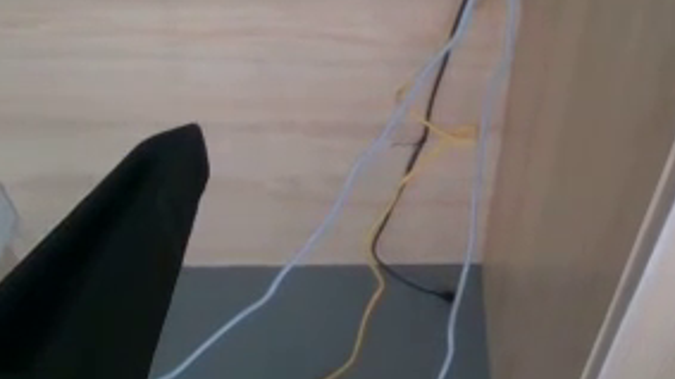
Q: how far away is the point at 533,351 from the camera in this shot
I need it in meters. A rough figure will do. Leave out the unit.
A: 0.79
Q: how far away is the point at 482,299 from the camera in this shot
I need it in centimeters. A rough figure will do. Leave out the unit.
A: 120
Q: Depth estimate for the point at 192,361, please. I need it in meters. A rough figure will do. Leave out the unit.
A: 1.19
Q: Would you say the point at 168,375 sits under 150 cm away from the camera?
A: yes
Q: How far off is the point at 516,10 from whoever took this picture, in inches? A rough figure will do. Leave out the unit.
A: 34
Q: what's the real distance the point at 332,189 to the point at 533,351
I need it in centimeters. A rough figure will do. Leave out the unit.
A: 43
